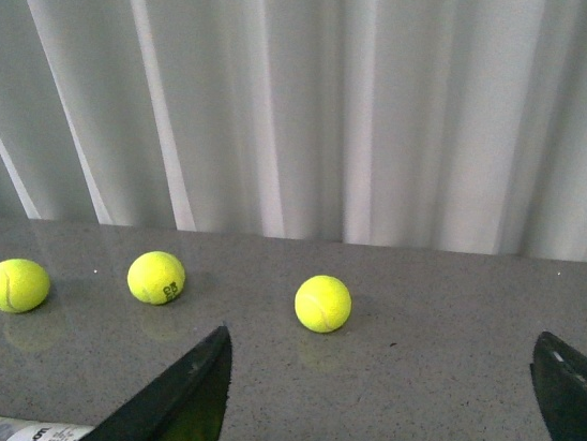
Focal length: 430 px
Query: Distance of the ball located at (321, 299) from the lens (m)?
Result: approx. 0.500 metres
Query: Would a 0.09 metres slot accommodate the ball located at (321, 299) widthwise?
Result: yes
